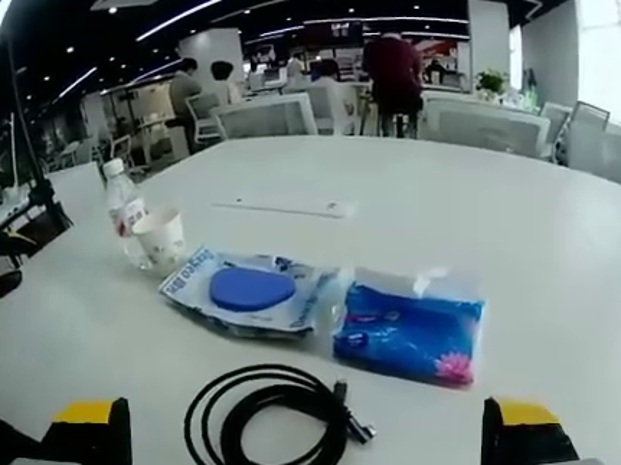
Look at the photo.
Which is at a greater distance from the camera, point x=388, y=114 or point x=186, y=212?
point x=388, y=114
How long would a straight line from point x=186, y=212 to point x=198, y=256 be?
roughly 10.0 inches
delta depth point x=108, y=62 vs point x=85, y=281?
roughly 149.6 inches
I need the actual distance from point x=85, y=281 to point x=388, y=114, not the on-screen one.
roughly 107.4 inches
How much further away from here is point x=198, y=256 than point x=490, y=392?
roughly 7.9 inches
